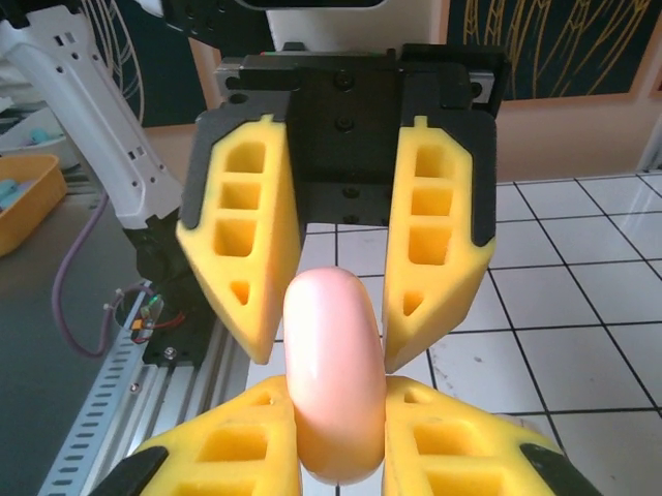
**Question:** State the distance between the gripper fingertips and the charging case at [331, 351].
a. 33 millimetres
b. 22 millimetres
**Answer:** b

